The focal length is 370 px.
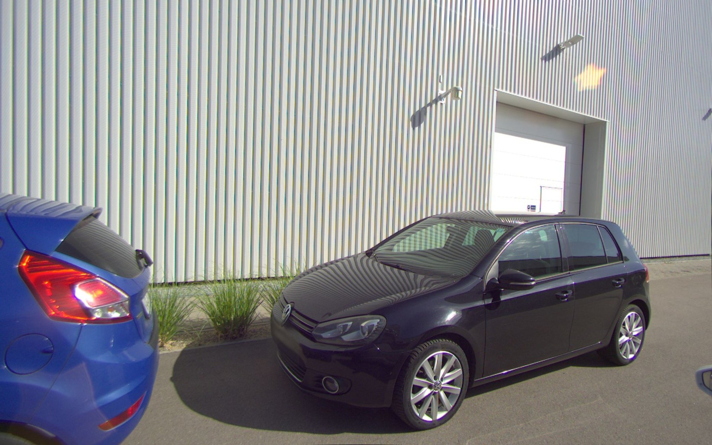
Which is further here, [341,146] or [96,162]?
[341,146]

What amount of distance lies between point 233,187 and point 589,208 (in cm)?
1118

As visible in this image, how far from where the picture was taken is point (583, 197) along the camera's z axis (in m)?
12.0

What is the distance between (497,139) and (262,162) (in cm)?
690

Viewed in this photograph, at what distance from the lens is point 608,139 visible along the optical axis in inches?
465

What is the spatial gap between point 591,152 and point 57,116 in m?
13.6

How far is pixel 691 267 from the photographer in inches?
417

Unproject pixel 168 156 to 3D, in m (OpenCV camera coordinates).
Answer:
(-2.95, -1.03, 5.67)

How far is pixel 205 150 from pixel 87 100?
5.39 ft

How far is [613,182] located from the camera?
475 inches

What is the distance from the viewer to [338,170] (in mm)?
7126

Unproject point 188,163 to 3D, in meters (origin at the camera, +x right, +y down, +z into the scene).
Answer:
(-2.72, -0.94, 5.84)

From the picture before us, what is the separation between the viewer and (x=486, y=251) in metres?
2.84

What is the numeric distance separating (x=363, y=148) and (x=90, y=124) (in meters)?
4.52

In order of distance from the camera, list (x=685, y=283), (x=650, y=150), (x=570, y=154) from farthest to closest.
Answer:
1. (x=650, y=150)
2. (x=570, y=154)
3. (x=685, y=283)

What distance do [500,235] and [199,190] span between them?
15.6 feet

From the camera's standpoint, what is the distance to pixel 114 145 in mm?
5318

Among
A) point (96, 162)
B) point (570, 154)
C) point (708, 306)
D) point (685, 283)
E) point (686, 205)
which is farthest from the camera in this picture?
point (686, 205)

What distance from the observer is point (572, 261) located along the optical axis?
3386 millimetres

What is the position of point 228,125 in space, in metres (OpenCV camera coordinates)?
(-2.17, -1.59, 6.06)

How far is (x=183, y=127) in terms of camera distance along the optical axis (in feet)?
19.1

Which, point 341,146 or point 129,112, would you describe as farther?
point 341,146
